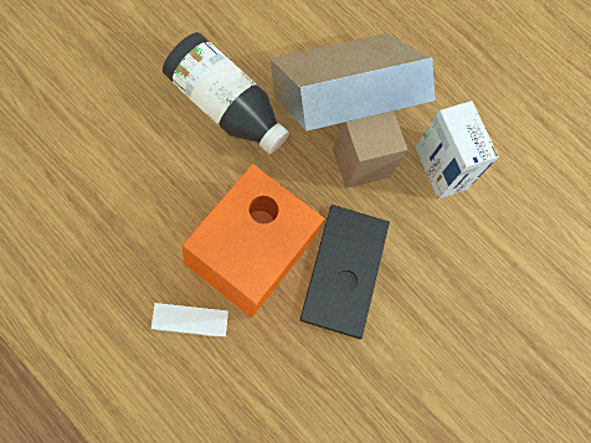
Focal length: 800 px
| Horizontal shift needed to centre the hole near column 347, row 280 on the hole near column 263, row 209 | 3.9 inches |
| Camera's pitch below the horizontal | 72° |
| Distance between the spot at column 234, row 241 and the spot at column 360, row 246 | 5.5 inches |
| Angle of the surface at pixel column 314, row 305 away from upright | 90° |
